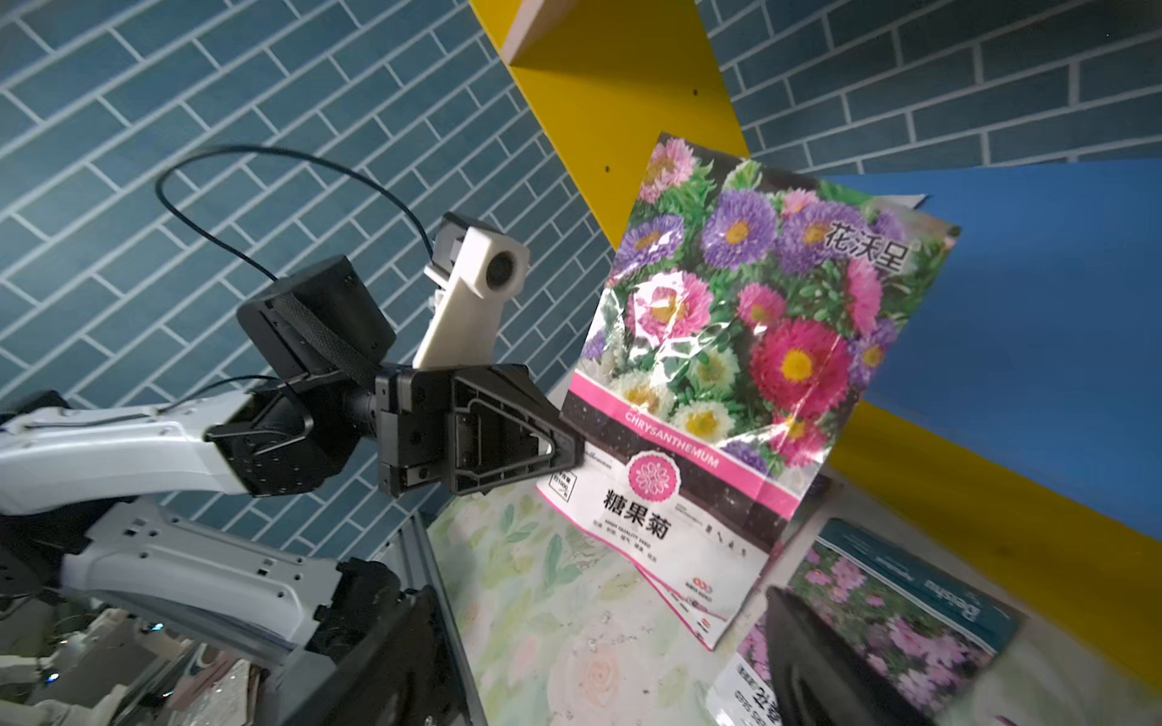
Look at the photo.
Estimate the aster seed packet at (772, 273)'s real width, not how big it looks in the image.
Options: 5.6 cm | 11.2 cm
11.2 cm
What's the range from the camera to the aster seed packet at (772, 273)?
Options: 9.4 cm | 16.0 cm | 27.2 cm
16.0 cm
